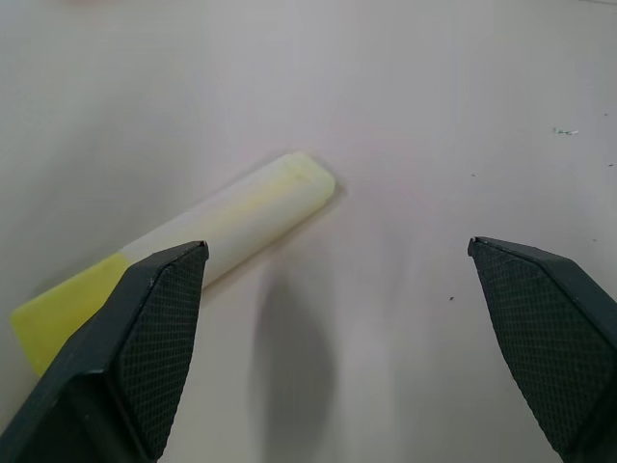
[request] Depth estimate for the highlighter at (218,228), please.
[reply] 12.8 cm.
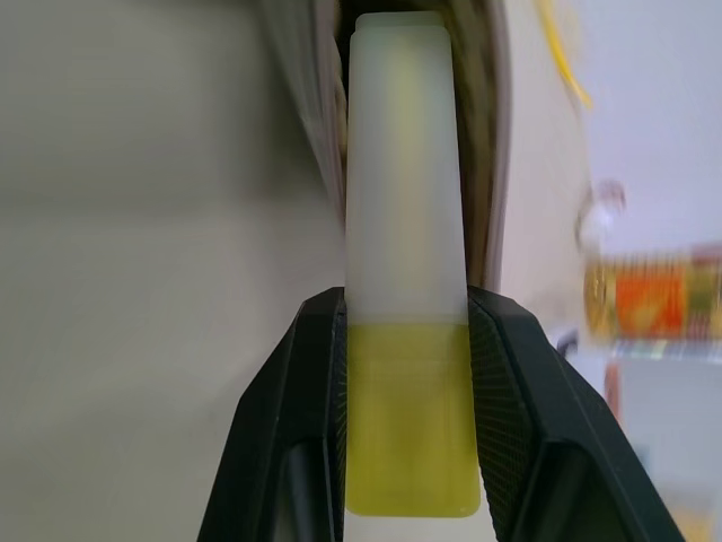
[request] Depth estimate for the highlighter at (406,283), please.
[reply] 9.0 cm.
